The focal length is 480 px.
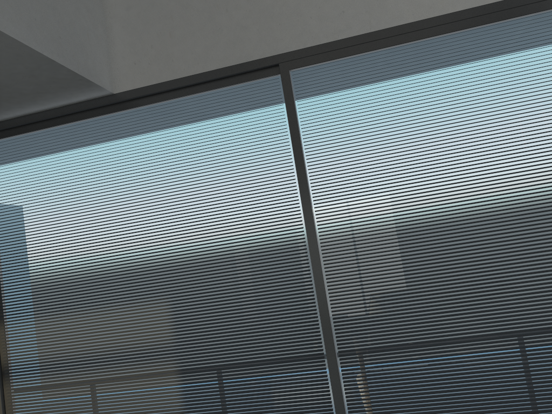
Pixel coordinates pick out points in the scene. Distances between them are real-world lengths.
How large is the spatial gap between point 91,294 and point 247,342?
952 millimetres

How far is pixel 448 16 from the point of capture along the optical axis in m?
2.40

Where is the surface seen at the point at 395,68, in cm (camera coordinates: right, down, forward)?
(61, -71, 244)

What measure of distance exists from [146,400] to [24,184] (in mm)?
1467

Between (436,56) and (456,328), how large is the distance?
135 centimetres

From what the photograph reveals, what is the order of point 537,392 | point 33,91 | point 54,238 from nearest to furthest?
point 537,392 → point 33,91 → point 54,238

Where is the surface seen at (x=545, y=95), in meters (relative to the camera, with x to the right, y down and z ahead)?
(1.29, -0.53, 2.29)

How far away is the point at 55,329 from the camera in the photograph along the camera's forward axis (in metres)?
2.77

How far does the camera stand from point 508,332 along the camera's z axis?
2.25 m

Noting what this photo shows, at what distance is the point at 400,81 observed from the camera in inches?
95.9

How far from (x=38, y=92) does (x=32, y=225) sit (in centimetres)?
77

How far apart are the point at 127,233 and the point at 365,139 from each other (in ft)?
4.66

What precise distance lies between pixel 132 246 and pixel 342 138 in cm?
129

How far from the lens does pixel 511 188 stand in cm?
229

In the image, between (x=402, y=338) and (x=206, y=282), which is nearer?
(x=402, y=338)

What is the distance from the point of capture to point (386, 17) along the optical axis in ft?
8.10

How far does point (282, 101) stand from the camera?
254 centimetres

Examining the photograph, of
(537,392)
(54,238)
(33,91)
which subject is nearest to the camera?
(537,392)

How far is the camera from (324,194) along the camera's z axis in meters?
2.47

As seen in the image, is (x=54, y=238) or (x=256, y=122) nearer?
(x=256, y=122)

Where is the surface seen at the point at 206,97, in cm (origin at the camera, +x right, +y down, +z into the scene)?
(-39, -61, 267)

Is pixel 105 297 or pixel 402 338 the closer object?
pixel 402 338

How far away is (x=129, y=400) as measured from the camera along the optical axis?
2.61 m
